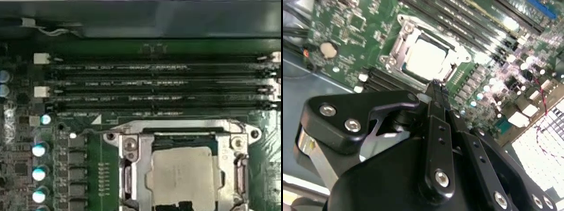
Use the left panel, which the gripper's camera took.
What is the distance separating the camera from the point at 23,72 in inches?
9.64

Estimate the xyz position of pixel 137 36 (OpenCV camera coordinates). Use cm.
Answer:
(-0.2, -4.4, 23.8)

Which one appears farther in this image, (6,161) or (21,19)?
(6,161)

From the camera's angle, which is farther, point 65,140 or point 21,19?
point 65,140

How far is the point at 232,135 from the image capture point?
0.24m

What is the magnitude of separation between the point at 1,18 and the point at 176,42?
0.346 feet

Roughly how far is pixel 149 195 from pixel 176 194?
1.7 centimetres

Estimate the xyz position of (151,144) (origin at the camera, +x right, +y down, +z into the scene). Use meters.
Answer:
(0.007, 0.024, 0.239)

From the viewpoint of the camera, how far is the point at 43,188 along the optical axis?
0.25 m

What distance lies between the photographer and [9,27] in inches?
8.19

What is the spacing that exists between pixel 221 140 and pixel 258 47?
6.5 centimetres

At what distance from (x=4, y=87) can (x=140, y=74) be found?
0.09m

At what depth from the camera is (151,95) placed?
24.4 centimetres

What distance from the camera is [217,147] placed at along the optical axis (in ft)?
0.79

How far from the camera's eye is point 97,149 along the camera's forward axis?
247 mm

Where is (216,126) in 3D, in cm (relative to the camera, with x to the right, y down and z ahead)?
(4.9, 1.3, 24.5)

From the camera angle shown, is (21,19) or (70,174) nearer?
(21,19)

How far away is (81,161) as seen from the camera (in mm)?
242

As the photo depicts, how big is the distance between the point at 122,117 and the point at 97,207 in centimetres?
6.0

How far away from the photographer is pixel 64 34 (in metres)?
0.23

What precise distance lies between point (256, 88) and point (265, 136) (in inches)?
1.29
